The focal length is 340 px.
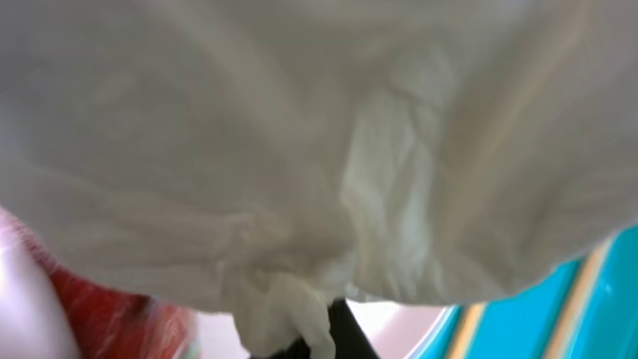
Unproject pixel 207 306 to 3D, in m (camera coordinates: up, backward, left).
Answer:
(-0.043, -0.115, 0.038)

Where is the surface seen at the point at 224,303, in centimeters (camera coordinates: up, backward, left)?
(-4.2, -11.4, 3.2)

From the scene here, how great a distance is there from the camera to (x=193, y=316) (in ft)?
0.395

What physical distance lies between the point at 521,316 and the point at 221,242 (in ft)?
0.479

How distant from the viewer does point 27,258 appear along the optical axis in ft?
0.323

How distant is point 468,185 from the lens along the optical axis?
0.136 m

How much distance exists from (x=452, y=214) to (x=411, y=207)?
0.78 inches

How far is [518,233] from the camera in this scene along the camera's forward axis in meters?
0.140

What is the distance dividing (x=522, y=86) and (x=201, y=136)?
124mm

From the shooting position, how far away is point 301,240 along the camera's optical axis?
4.57 inches

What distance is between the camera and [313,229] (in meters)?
0.118

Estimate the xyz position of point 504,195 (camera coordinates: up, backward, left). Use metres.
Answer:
(-0.007, -0.139, -0.076)

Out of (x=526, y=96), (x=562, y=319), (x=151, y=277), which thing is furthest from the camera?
(x=562, y=319)

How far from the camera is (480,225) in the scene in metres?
0.136

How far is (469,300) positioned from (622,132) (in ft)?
0.306

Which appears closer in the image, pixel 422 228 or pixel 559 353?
pixel 422 228

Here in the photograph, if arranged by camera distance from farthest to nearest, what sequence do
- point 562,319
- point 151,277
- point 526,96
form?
point 562,319
point 526,96
point 151,277

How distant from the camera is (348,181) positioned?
0.123m

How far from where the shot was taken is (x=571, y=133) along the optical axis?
0.138 metres

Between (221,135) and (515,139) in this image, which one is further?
(515,139)

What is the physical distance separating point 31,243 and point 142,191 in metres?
0.034

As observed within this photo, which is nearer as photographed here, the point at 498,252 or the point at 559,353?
the point at 498,252

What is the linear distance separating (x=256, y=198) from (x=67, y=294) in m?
0.065
